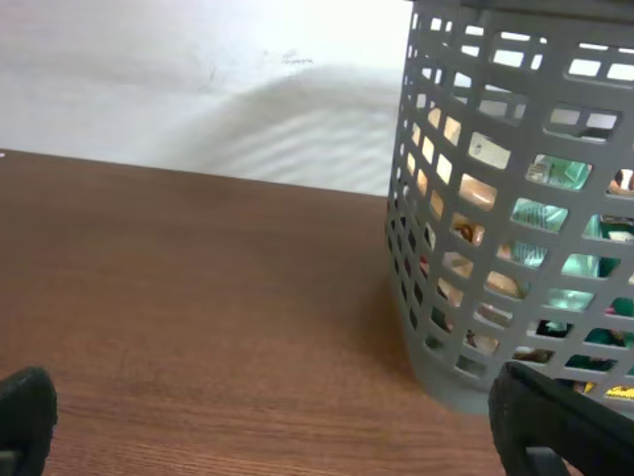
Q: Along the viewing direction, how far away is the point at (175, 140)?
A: Roughly 23.5 in.
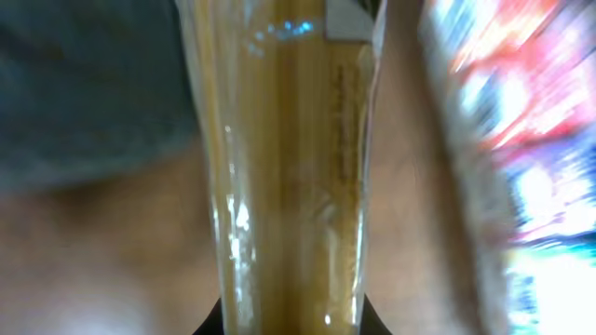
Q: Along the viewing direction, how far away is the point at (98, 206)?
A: Roughly 12.3 in.
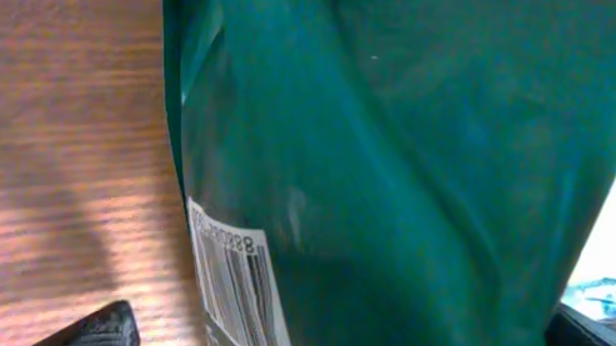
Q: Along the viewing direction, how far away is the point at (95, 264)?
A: Roughly 4.3 in.
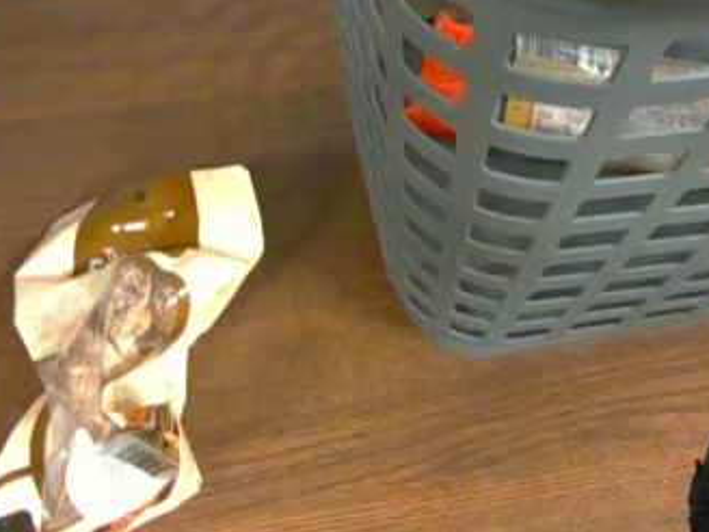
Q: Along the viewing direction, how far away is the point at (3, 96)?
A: Roughly 18.6 in.
